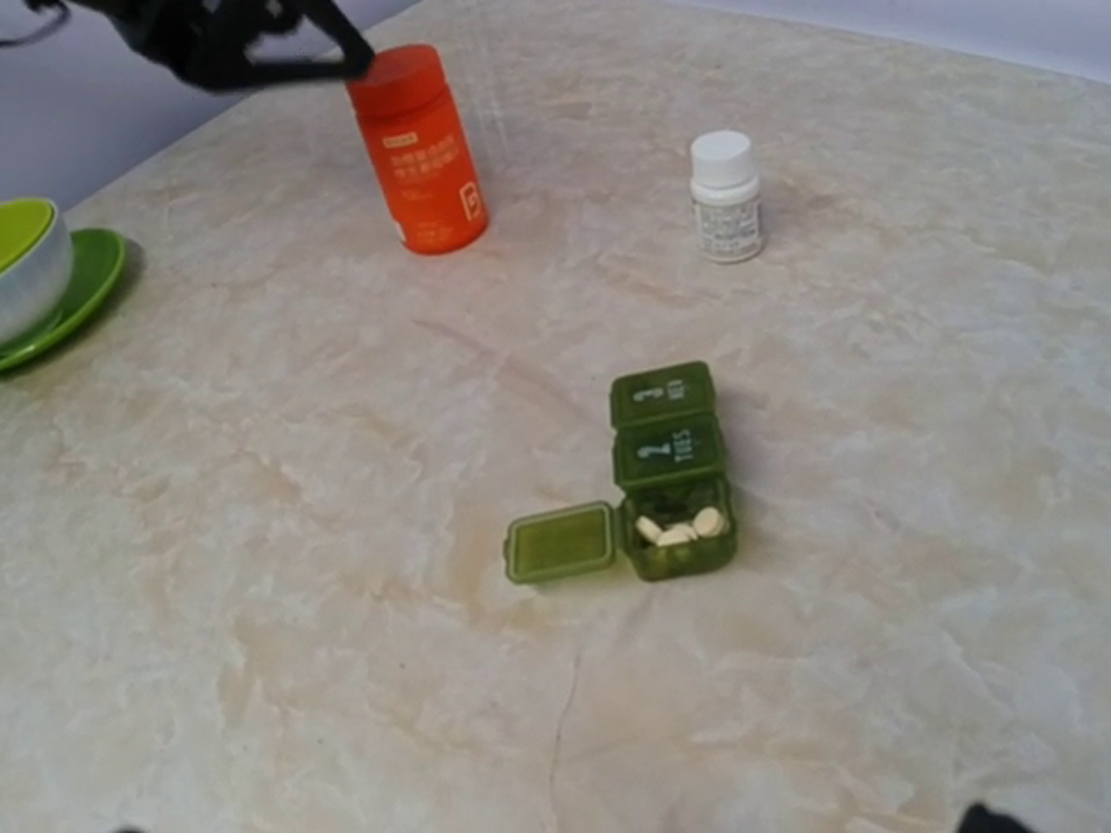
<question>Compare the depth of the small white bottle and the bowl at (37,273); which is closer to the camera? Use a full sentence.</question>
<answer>Looking at the small white bottle and the bowl at (37,273), the camera sits closer to the small white bottle.</answer>
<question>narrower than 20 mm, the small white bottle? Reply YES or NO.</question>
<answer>NO</answer>
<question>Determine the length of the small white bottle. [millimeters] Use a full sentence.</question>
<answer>The actual length of the small white bottle is close to 64 mm.</answer>
